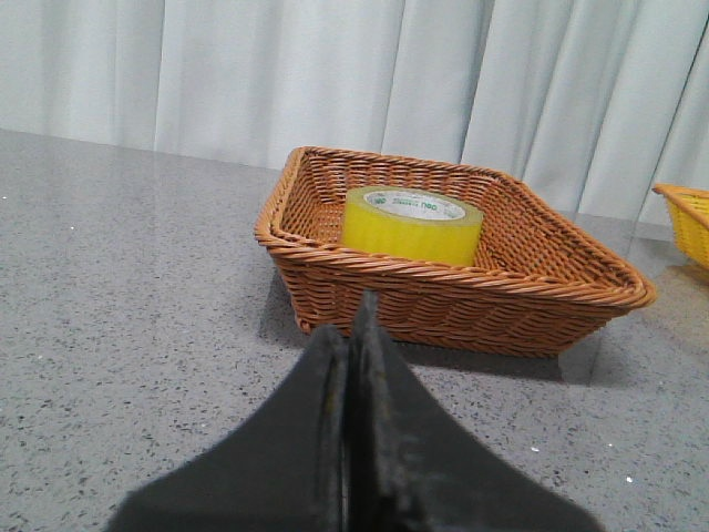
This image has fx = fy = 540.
Please compute the straight-line distance between the spot at pixel x=330, y=419 and the spot at pixel x=471, y=292. (Unit: centimetres) Round it. Digits only.
23

From the camera's point of view, is the spot at pixel x=668, y=193 or the spot at pixel x=669, y=379 farther away?
spot at pixel x=668, y=193

whats closer to the camera the spot at pixel x=330, y=419 or the spot at pixel x=34, y=272
spot at pixel x=330, y=419

Checking: how far is the spot at pixel x=264, y=340 from my camera right now in centimetres? Round it. Digits only.
33

So is the spot at pixel x=471, y=292 further from the camera than 60 cm, would you say?
no

